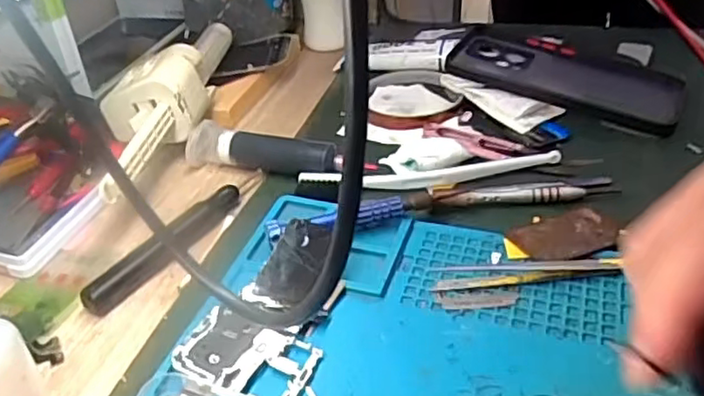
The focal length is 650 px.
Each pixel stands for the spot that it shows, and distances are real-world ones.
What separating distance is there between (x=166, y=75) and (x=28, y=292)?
6.84 inches

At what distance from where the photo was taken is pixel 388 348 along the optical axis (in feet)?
1.047

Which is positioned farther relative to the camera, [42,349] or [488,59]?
[488,59]

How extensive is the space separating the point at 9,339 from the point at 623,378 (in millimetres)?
267

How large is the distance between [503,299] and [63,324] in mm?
237

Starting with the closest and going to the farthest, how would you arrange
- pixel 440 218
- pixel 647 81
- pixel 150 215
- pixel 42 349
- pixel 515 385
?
pixel 150 215
pixel 515 385
pixel 42 349
pixel 440 218
pixel 647 81

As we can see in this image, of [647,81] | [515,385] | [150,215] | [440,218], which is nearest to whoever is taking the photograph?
[150,215]

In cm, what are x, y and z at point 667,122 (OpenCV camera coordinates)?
(20.8, -5.0, 45.4)

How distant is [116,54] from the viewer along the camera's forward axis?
25.13 inches

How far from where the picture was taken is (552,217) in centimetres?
39.0

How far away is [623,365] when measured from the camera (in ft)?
1.001

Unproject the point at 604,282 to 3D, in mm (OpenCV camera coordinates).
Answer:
(128, 43, 347)

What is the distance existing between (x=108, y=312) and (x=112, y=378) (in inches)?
1.89

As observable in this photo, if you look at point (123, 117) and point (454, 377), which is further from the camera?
point (123, 117)

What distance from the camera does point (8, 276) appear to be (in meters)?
0.381

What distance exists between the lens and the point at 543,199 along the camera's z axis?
1.329ft

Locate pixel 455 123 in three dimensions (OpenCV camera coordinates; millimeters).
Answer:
(74, -54, 475)

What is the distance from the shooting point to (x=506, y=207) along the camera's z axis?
0.405m

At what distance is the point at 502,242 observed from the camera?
1.237 ft

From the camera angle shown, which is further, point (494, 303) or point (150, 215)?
point (494, 303)

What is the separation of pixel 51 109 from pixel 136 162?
11.5 centimetres

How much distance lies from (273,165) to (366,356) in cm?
17.8

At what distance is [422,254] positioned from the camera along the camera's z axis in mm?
374
